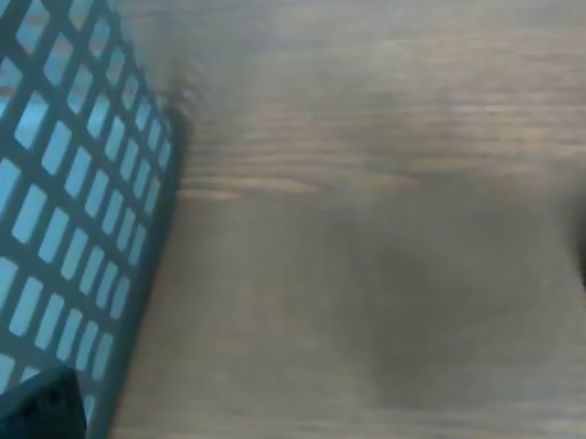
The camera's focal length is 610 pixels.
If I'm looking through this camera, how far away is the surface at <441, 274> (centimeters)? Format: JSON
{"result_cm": 40.1}
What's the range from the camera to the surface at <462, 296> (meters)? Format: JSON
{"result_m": 0.391}
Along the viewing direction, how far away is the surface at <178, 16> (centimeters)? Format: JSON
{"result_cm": 57.1}
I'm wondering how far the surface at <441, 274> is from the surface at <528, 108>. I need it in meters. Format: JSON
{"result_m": 0.147}
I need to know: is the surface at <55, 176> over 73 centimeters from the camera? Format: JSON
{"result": false}
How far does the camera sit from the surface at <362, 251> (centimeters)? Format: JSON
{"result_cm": 42.2}
